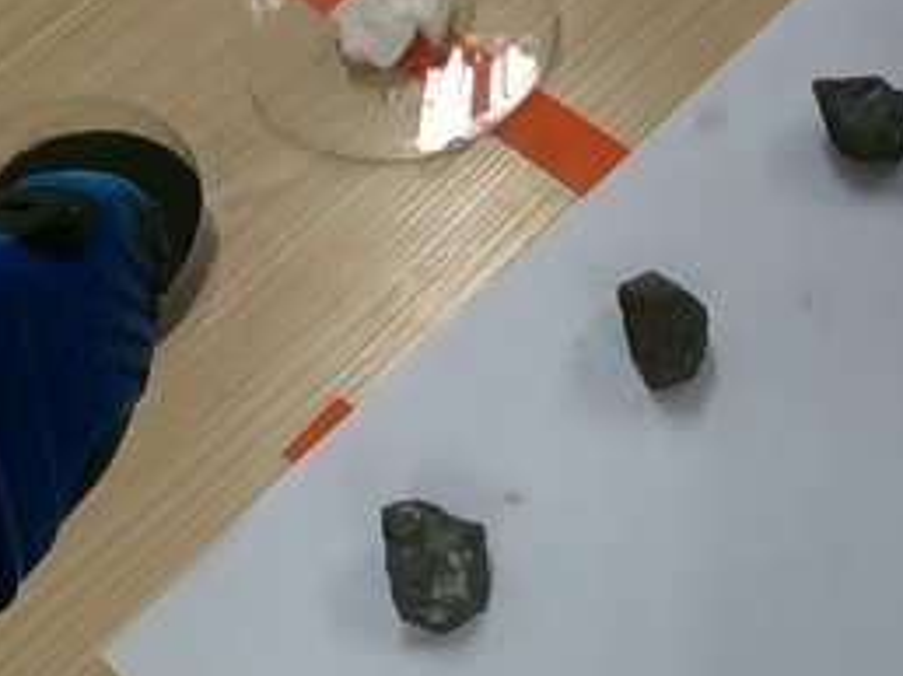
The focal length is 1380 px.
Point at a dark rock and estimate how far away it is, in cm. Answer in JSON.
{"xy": [432, 555], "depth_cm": 29.1}
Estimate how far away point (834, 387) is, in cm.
32.3
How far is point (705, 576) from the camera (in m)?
0.30
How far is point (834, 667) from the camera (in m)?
0.29
